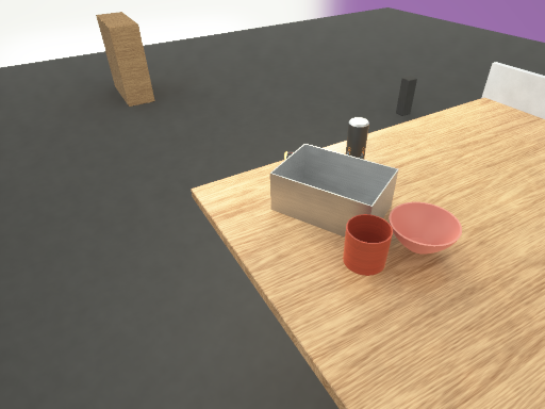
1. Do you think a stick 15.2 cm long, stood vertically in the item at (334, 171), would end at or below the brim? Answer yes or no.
No
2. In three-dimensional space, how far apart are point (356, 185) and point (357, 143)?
13.2 cm
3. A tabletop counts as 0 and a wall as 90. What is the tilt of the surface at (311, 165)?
90 degrees
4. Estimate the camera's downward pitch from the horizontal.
37 degrees
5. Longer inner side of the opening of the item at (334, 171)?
23.9 cm
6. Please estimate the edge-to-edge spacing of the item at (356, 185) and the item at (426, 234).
2.5 cm
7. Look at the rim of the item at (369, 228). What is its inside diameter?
8.3 cm
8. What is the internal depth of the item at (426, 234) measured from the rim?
6.2 cm
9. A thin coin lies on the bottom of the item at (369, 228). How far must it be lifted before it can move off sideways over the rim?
8.1 cm
